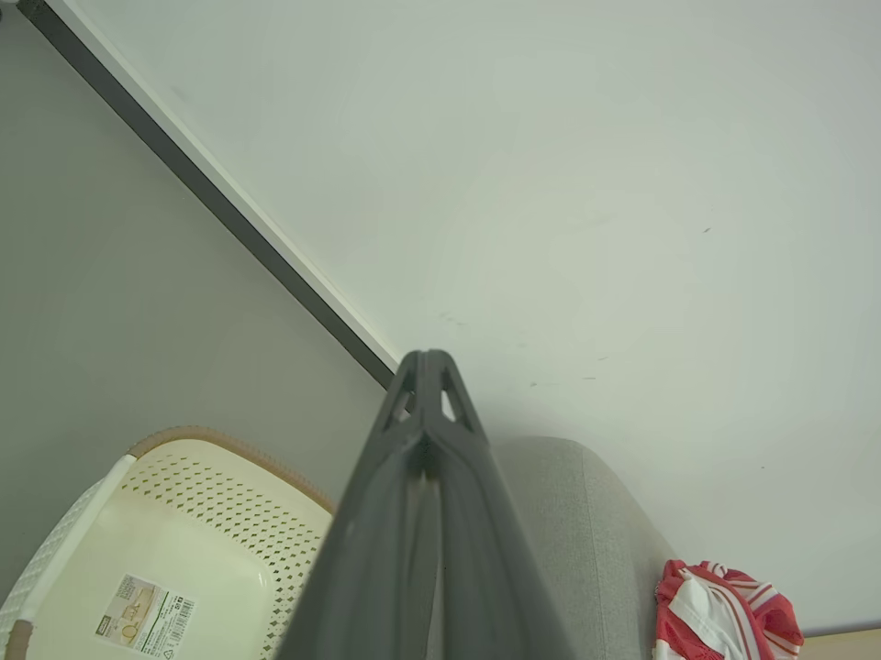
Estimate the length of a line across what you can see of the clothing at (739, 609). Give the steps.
Actual size ≈ 15.6 cm
Edges: (656, 609), (793, 609)
Size in pixels = 793 - 656 = 137 px
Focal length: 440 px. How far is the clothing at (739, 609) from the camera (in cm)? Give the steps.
Distance from the camera = focal length * actual size / size in pixels = 440 * 15.6 / 137 = 50.1 cm
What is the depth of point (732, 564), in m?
1.028
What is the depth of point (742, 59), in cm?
45.6
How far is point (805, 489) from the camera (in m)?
0.847
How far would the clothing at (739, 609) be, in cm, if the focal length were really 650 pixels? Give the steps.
Distance from the camera = focal length * actual size / size in pixels = 650 * 15.6 / 137 = 74.0 cm
